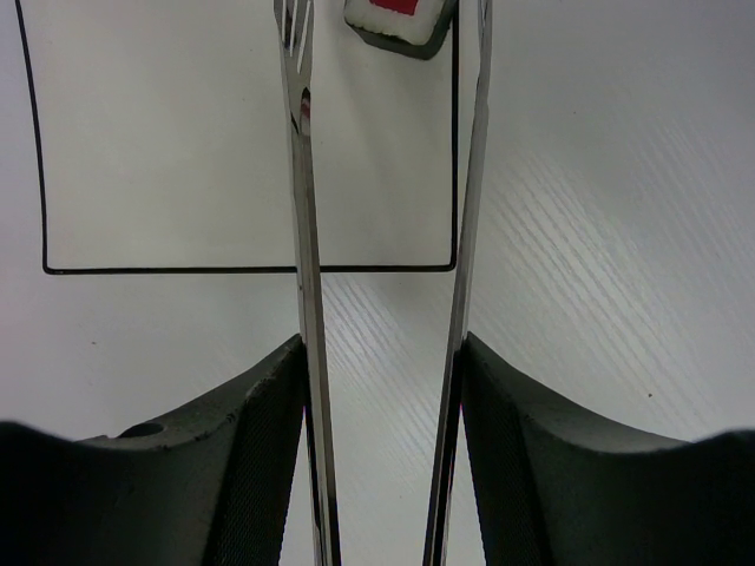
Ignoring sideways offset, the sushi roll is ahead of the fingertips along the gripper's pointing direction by 12.3 cm.
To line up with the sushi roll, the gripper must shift right.
